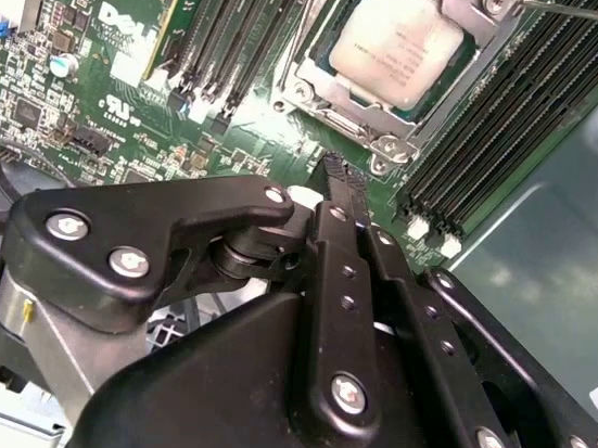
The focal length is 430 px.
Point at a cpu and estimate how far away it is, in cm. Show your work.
Position in the image: (405, 38)
Edges: (353, 12), (442, 72)
Apparent span = √((442 − 353)² + (72 − 12)²) = 107 px
Actual span ≈ 4.4 cm
Distance from the camera = focal length × actual span / apparent span = 430 × 4.4 / 107 = 17.7 cm
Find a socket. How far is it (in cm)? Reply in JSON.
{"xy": [473, 1], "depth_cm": 16.7}
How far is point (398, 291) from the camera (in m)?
0.100
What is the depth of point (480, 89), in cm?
18.6
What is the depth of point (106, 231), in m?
0.073
